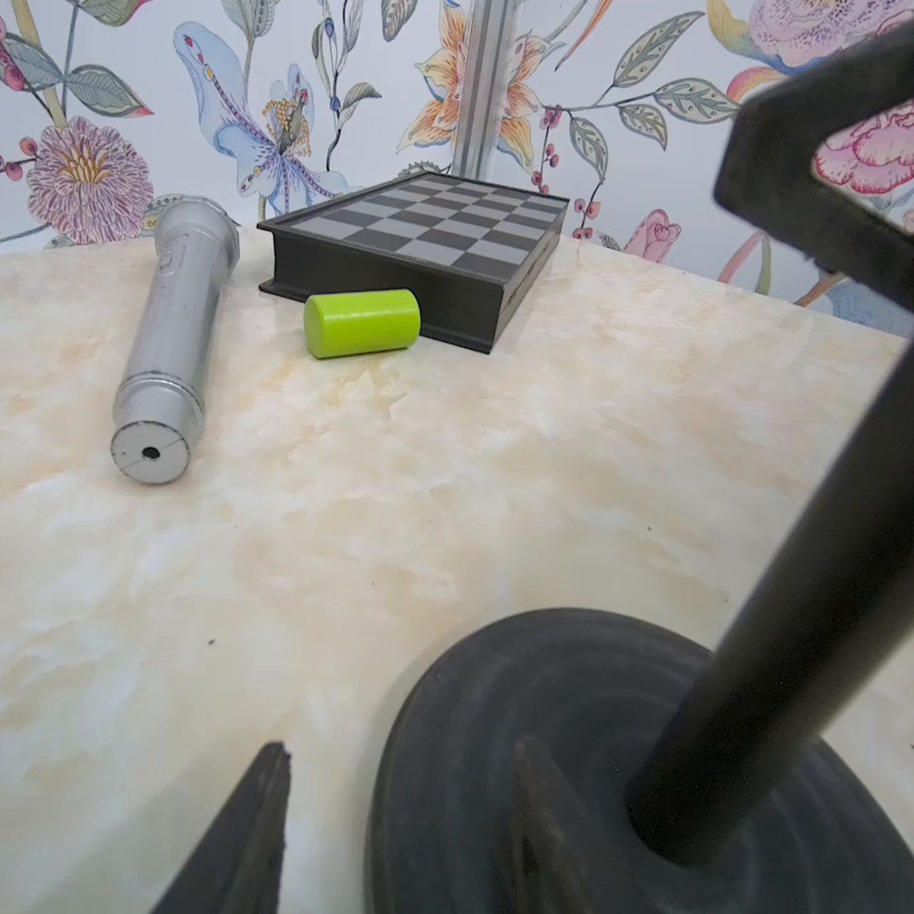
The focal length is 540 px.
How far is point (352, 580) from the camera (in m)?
0.17
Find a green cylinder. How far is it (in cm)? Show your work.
Location: (370, 322)
Edge pixels: (304, 327), (420, 320)
Apparent size = √((420 - 304)² + (327 - 320)²) = 116 px
True size ≈ 6.1 cm
Depth = focal length × true size / apparent size = 540 × 6.1 / 116 = 28.4 cm
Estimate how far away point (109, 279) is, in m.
0.34
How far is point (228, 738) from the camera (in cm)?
12.7
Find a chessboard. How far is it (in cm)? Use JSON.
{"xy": [449, 238], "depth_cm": 36.5}
